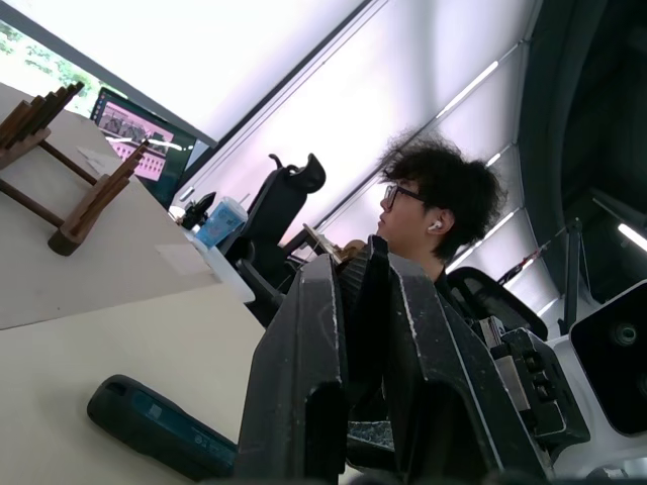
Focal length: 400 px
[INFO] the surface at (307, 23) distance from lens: 137.3 centimeters
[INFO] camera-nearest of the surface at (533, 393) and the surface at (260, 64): the surface at (533, 393)
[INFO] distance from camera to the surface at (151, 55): 97.4 centimeters
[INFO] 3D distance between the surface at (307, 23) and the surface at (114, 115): 82.7 centimeters
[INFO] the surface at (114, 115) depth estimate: 83.3 centimeters
